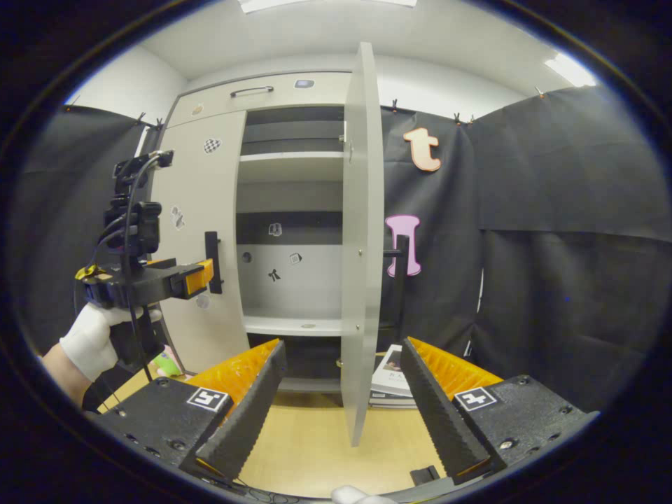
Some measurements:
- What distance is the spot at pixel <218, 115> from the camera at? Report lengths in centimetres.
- ~40.1 cm
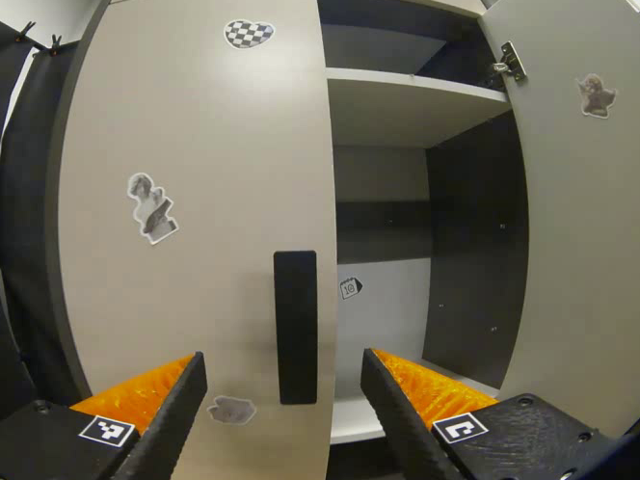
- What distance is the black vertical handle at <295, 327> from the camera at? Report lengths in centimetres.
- ~21.9 cm
